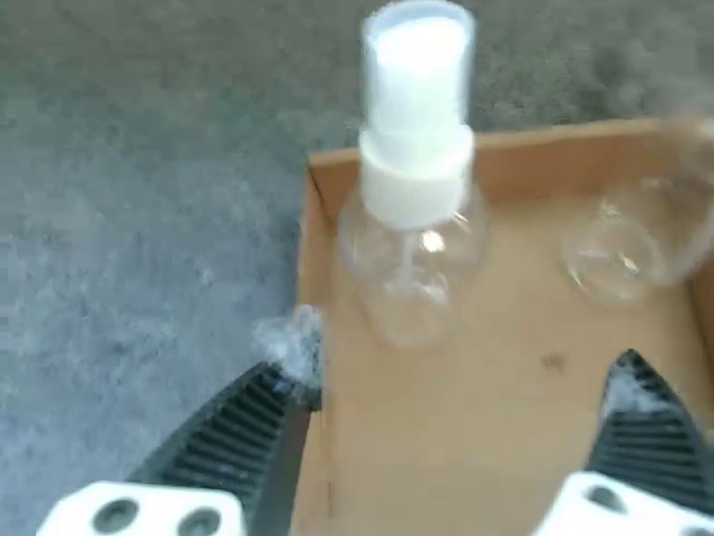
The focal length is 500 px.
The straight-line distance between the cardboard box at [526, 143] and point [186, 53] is 19.8 centimetres.
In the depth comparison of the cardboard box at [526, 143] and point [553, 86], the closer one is the cardboard box at [526, 143].
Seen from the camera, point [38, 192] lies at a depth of 26.6 centimetres.
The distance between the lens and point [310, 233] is 20.0 centimetres.
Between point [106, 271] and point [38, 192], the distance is 6.7 centimetres.
